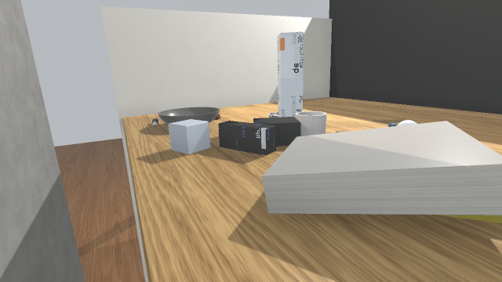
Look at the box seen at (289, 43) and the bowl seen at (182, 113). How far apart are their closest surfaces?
~15 centimetres
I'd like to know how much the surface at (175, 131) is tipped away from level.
~90 degrees
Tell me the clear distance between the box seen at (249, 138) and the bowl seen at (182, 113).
~15 centimetres
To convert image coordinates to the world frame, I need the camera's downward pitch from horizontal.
~15 degrees
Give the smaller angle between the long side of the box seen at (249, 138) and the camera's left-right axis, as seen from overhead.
~37 degrees
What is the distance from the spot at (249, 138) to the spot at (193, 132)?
~10 centimetres
